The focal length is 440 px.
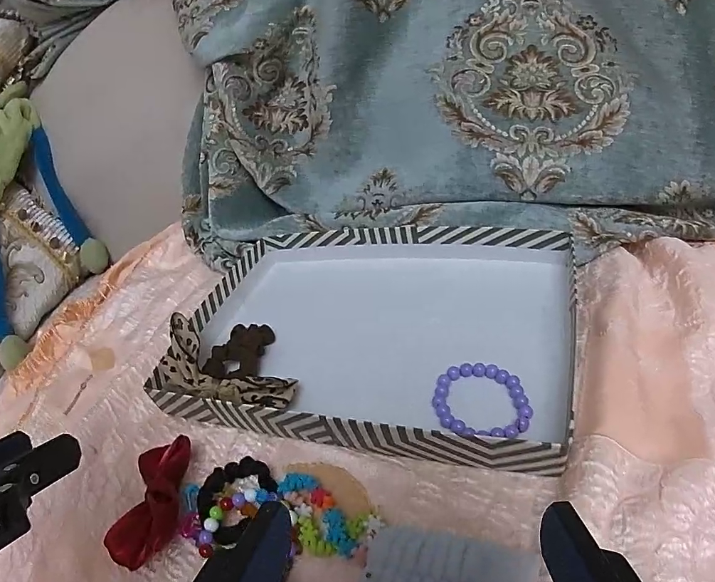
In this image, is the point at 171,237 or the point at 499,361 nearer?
the point at 499,361

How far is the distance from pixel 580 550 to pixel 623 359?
0.23 meters

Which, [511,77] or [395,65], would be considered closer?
[511,77]

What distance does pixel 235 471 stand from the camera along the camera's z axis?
0.27m

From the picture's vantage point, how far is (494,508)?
0.702ft

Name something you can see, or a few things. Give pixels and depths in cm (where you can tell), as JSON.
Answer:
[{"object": "teal patterned curtain", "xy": [513, 55], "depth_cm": 40.8}, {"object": "leopard-print bow", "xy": [242, 390], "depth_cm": 32.2}, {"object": "purple bead bracelet", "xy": [481, 401]}, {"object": "brown scrunchie", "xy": [242, 347], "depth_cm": 37.2}, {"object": "red bow", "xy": [154, 504], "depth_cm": 24.7}, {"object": "striped box", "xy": [378, 444], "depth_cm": 25.7}]

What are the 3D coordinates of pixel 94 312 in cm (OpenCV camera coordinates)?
(-38.4, 0.8, 56.0)

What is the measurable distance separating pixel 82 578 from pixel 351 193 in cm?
48.1

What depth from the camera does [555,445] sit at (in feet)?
0.66

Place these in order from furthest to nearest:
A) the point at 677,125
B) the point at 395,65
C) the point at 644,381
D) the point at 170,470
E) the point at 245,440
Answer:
1. the point at 395,65
2. the point at 677,125
3. the point at 245,440
4. the point at 170,470
5. the point at 644,381

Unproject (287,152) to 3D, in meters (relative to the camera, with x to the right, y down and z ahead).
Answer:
(-0.093, -0.185, 0.555)

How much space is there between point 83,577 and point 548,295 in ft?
1.44

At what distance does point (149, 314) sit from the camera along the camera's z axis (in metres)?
0.52

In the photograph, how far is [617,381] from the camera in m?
0.24

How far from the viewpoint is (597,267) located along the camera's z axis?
358mm

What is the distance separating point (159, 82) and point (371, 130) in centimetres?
38.0

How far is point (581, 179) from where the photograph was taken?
0.41 metres

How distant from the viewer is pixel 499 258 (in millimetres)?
403
